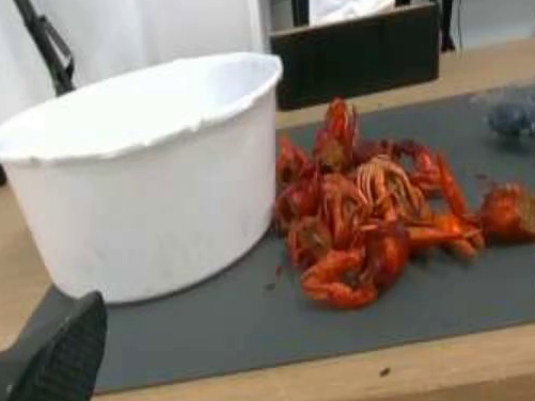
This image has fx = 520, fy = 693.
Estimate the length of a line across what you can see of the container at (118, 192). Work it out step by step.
Physical size ≈ 18.1 cm
Edges: (26, 223), (274, 140)
Size in the image = sqrt((274 - 26)^2 + (223 - 140)^2) = 262 px
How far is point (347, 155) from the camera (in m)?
0.466
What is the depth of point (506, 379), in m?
0.252
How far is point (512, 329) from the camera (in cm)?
27.6
